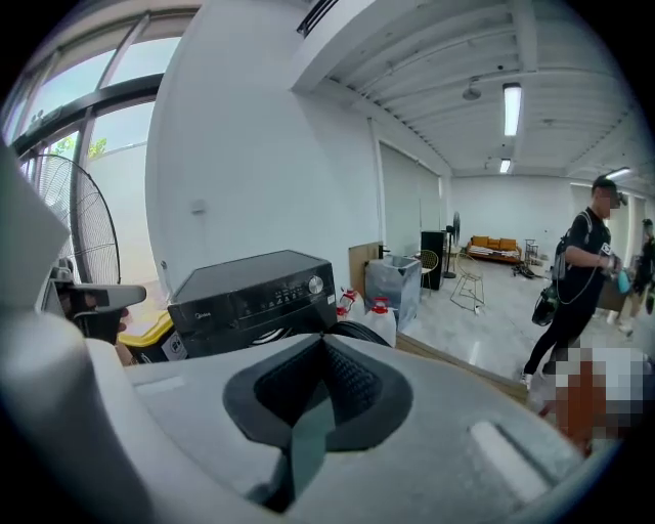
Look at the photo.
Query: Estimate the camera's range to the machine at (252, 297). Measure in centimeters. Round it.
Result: 46 cm
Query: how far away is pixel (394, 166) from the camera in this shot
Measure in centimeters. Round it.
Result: 232 cm
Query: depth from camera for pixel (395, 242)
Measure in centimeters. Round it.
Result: 255 cm
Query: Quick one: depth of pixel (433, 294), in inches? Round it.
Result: 94 in
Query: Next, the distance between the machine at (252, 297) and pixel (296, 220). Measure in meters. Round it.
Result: 0.95 m
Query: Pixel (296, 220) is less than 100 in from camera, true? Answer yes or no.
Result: yes
